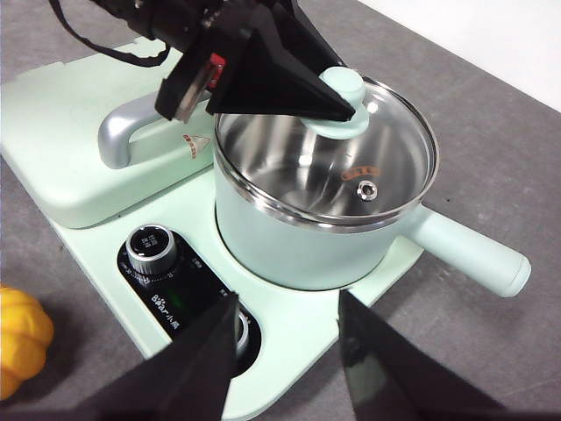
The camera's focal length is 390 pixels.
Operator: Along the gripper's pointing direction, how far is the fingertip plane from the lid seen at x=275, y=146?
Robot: 0.192 meters
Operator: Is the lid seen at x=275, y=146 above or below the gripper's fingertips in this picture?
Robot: Above
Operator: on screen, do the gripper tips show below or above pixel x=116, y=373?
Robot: Above
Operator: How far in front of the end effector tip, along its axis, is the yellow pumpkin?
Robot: 0.117 meters
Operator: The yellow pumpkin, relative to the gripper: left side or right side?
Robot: Left
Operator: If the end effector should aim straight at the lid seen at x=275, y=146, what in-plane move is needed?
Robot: 0.009 meters to the left; 0.008 meters up
